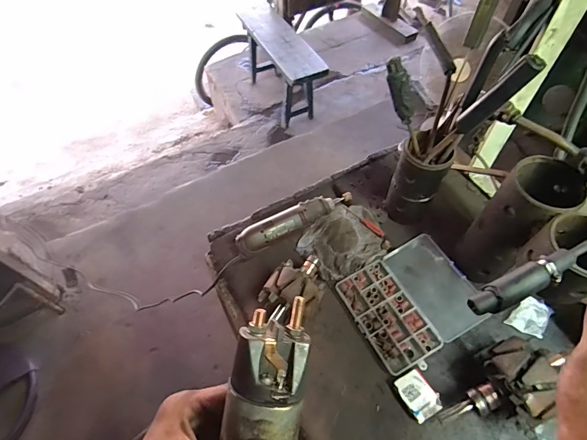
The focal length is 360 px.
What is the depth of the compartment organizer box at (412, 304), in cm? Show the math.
Edges: (358, 270), (425, 369)
Actual size ~ 20.1 cm
Apparent size = sqrt((425 - 358)**2 + (369 - 270)**2) = 120 px
Distance from the camera = focal length * actual size / apparent size = 360 * 20.1 / 120 = 60.3 cm
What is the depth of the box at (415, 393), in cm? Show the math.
Edges: (404, 374), (433, 416)
Actual size ~ 7.4 cm
Apparent size = sqrt((433 - 404)**2 + (416 - 374)**2) = 51 px
Distance from the camera = focal length * actual size / apparent size = 360 * 7.4 / 51 = 52.2 cm
